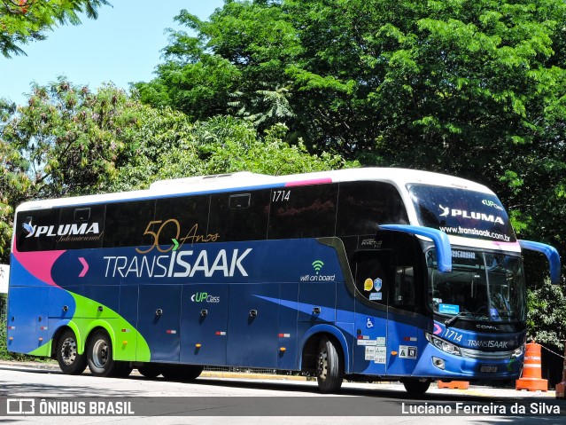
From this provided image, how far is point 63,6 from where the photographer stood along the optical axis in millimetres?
12626

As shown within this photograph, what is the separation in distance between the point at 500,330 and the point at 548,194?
1511cm

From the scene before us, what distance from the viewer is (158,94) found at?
4391 cm

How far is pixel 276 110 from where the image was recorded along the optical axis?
3803 cm

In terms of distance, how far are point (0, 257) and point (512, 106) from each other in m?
21.2

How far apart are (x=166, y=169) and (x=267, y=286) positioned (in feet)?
52.2

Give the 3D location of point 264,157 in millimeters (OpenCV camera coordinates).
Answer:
(-621, -1832, 32594)

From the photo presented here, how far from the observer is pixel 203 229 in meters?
21.5

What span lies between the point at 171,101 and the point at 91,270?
20.2 meters

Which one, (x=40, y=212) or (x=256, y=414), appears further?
(x=40, y=212)

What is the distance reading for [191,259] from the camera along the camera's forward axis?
21642 millimetres

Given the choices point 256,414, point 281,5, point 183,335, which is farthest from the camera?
point 281,5

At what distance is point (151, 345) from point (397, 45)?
56.3ft

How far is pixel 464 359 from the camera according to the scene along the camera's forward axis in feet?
57.1

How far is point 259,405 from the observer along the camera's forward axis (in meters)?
15.0

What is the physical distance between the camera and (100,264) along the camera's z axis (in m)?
23.5

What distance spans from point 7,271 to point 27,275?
5780 mm

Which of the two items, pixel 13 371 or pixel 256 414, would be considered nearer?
pixel 256 414

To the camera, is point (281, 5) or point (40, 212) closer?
point (40, 212)

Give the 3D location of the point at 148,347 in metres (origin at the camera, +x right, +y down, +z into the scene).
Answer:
(-3.08, 3.08, 22.38)

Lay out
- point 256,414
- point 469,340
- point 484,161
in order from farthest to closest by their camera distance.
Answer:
point 484,161 > point 469,340 > point 256,414

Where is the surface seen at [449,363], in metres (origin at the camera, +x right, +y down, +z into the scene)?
(2.95, 2.67, 17.33)

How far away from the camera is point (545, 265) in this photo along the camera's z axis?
34.6 m
